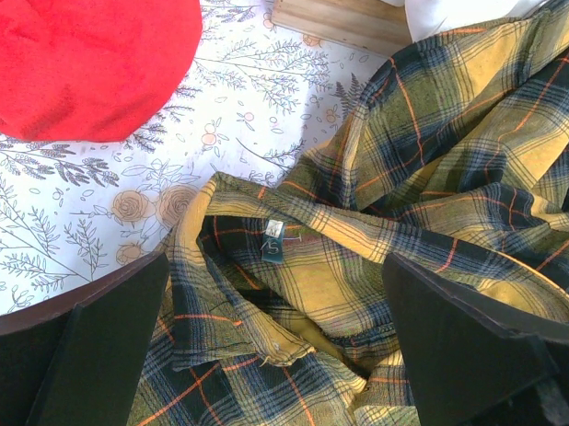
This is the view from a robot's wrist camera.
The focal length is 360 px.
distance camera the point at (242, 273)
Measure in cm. 25.5cm
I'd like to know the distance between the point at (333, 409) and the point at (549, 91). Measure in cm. 29.3cm
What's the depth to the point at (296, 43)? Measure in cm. 34.7cm
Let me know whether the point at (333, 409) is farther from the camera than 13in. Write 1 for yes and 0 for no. 0
